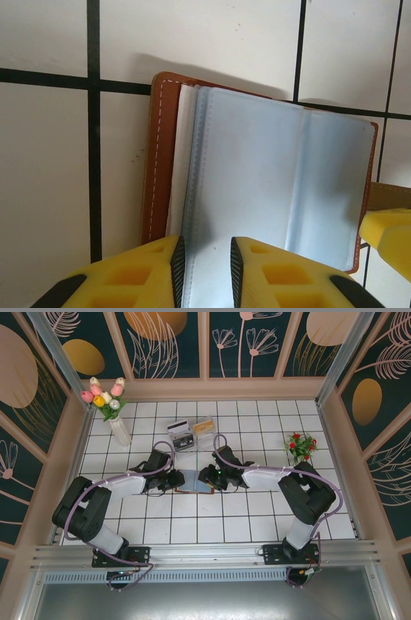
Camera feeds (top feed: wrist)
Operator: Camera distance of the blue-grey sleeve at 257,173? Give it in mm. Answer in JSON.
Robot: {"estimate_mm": 107}
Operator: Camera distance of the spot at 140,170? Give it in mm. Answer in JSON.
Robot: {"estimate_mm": 97}
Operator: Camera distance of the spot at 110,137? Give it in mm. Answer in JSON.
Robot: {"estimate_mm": 90}
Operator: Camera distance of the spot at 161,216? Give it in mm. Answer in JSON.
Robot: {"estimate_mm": 92}
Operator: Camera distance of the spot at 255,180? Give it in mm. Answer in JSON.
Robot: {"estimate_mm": 107}
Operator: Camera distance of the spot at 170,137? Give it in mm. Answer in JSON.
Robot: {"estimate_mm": 90}
